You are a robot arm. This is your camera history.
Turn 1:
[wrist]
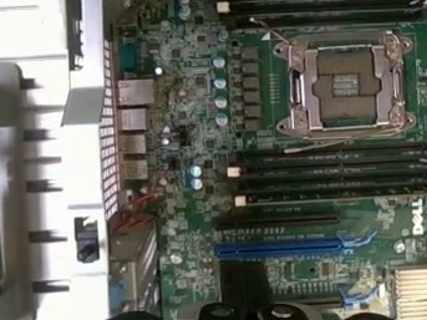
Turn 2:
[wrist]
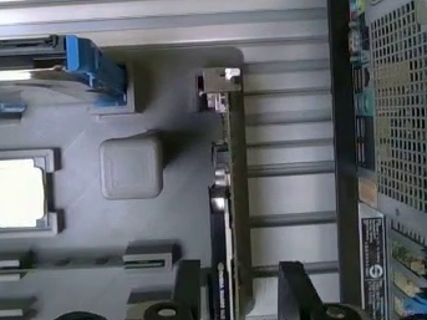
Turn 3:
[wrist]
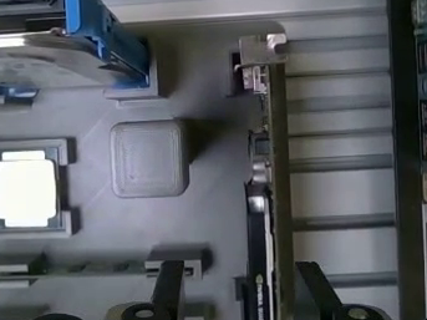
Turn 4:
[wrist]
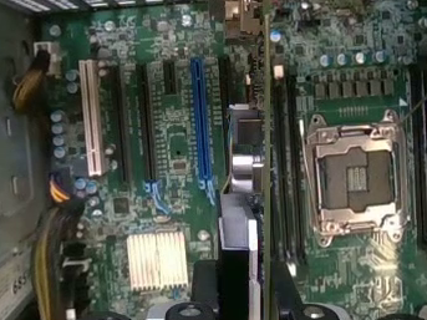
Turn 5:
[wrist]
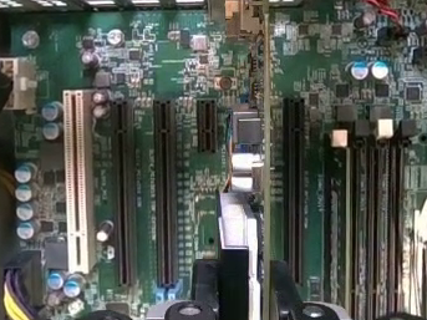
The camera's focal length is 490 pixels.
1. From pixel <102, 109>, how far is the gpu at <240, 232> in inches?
4.2 in.
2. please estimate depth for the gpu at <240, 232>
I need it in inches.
6.0 in.
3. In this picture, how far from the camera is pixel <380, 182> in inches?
9.2 in.
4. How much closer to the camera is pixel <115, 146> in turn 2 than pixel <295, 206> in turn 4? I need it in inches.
5.6 in.
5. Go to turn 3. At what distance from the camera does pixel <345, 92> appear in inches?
12.7 in.
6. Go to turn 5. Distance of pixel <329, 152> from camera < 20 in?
Yes.
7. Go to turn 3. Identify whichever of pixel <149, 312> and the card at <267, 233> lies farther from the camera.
The card at <267, 233>.
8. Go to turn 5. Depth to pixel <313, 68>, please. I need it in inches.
9.0 in.
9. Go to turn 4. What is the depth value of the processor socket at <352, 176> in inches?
14.8 in.
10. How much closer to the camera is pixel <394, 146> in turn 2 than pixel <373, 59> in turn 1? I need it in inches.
2.3 in.
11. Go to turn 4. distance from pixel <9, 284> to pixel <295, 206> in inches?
8.1 in.
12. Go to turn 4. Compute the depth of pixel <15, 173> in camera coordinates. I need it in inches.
12.8 in.
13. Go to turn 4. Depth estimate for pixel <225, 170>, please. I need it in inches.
14.8 in.
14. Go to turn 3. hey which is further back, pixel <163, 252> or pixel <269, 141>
Pixel <163, 252>.
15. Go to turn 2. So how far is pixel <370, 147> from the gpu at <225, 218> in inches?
4.4 in.
